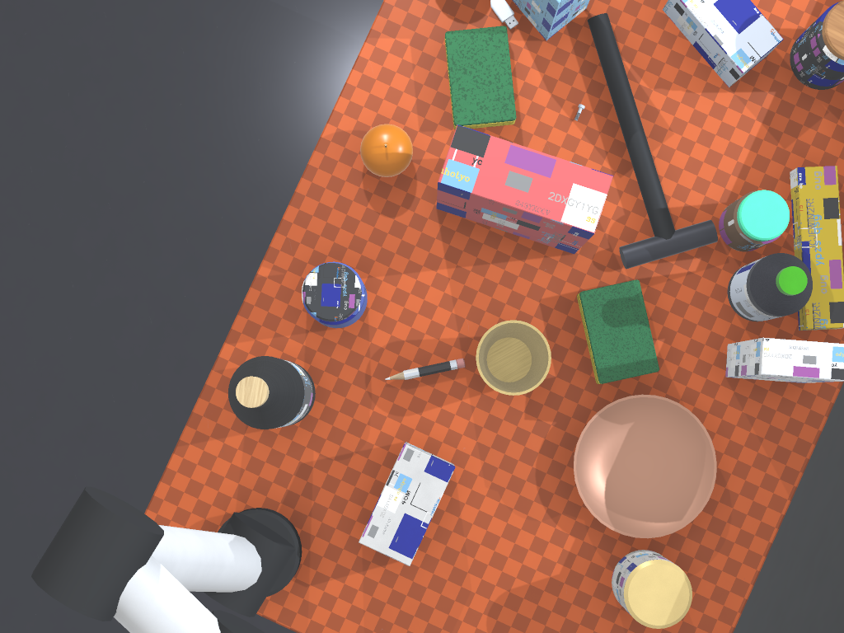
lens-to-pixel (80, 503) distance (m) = 1.17
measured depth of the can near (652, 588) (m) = 1.55
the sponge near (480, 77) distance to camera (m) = 1.67
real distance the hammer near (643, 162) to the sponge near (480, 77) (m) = 0.21
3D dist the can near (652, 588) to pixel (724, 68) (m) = 0.60
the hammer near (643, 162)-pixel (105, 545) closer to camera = pixel (105, 545)
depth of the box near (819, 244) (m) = 1.65
